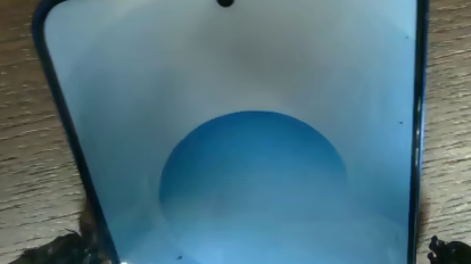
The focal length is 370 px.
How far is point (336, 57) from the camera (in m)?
0.07
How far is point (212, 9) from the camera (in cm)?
7.0
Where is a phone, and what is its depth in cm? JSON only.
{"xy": [237, 73], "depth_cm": 7.5}
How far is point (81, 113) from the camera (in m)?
0.08
